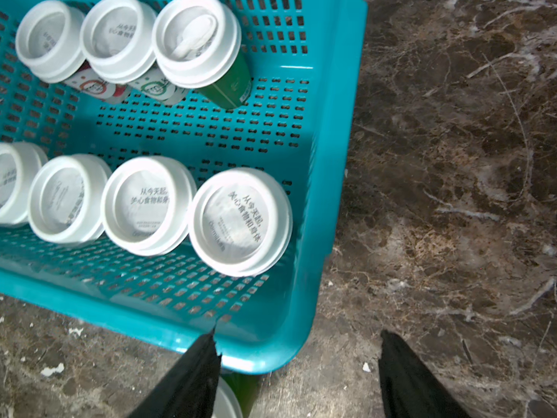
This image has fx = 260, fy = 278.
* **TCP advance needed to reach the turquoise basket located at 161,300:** 2.2in
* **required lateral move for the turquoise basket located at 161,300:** Left
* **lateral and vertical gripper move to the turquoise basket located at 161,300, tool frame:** 3.4in to the left; 1.6in down
